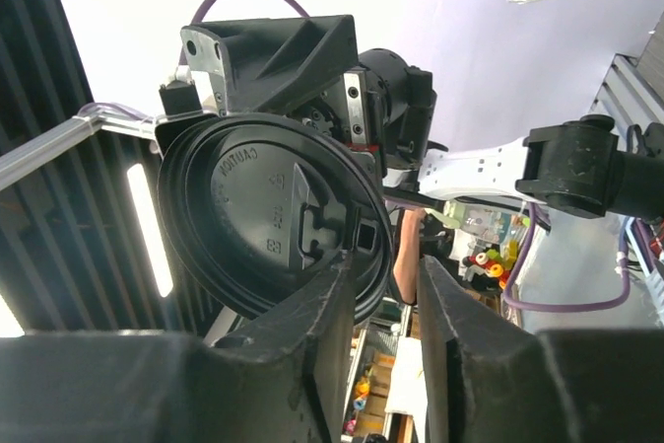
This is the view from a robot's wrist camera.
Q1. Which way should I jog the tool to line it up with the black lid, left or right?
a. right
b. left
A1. b

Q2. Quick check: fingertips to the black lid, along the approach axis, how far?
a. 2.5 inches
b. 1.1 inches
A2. b

